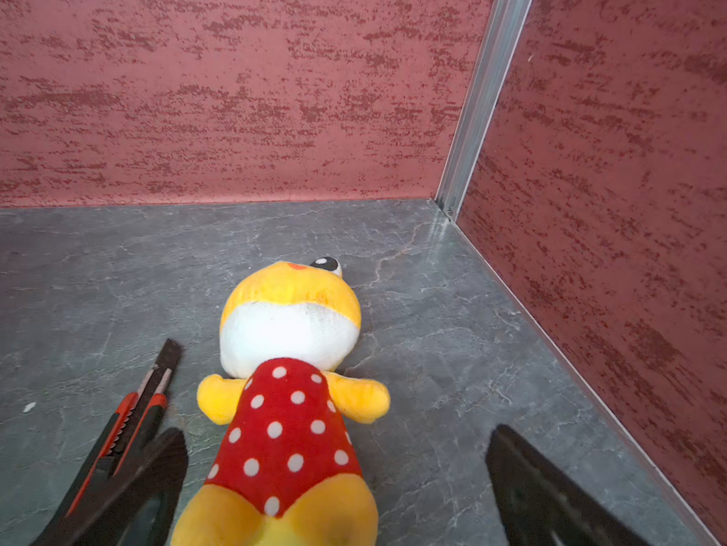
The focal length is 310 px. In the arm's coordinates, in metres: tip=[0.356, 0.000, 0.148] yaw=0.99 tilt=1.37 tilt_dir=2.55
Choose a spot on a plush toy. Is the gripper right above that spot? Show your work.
Plush toy: at (284, 496)
Where the gripper would land: (321, 528)
Error right in the image ≈ -0.019 m
Error up in the image ≈ 0.014 m
Image right, in the arm's axes = (cos(yaw), sin(yaw)) = (cos(0.99), sin(0.99)) = (0.549, 0.836)
Image up, in the arm's axes = (-sin(yaw), cos(yaw)) = (-0.836, 0.549)
Move = error right × image right + error up × image up = -0.019 × (0.549, 0.836) + 0.014 × (-0.836, 0.549) = (-0.022, -0.008) m
New position = tip + move = (0.356, 0.000) + (-0.022, -0.008) = (0.334, -0.008) m
Length of the move = √((-0.022)² + (-0.008)²) = 0.023 m
Lined up (within 0.02 m)? 0.023 ≥ 0.02, so no
